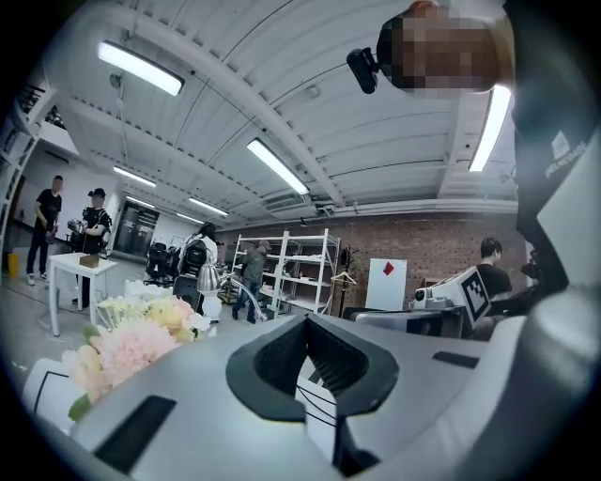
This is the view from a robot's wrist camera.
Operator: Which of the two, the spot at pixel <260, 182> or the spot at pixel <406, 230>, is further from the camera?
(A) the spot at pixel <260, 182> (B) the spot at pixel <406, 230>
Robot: A
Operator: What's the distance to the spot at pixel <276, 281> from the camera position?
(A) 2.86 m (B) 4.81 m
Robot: A
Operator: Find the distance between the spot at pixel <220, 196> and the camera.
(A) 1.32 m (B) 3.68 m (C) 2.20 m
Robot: B
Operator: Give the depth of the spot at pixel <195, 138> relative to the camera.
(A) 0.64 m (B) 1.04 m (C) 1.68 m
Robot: C
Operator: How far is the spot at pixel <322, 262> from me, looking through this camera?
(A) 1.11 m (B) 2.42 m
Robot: B
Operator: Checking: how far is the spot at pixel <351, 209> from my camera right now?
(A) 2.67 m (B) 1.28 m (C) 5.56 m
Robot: A
